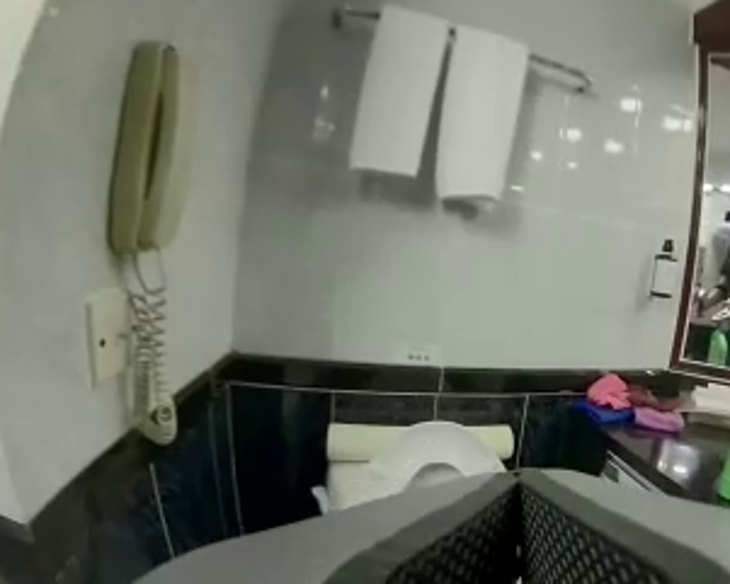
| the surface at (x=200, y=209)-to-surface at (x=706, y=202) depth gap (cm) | 10 |
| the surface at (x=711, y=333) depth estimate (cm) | 74 |
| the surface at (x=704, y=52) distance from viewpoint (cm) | 68 |
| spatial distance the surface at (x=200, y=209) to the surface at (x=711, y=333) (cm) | 130 |
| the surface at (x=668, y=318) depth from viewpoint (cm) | 79 |
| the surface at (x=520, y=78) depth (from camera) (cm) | 67 |
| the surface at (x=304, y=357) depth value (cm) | 83 |
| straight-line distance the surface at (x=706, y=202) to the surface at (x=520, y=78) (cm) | 68 |
